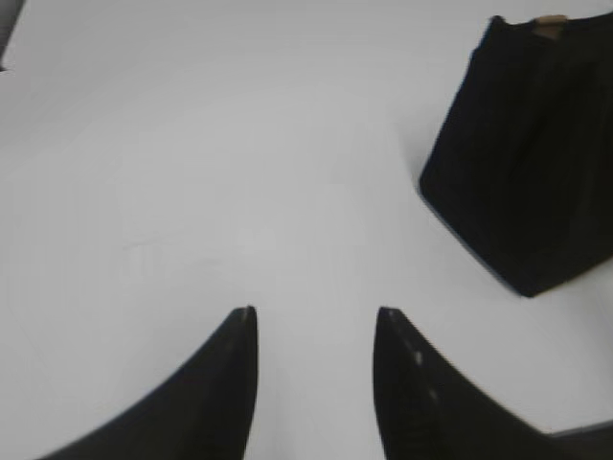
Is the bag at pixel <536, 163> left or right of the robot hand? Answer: right
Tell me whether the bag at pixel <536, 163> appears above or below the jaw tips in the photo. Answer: The bag at pixel <536, 163> appears above the jaw tips in the photo.
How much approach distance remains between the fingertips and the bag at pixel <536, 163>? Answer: Looks like 24.7 cm.
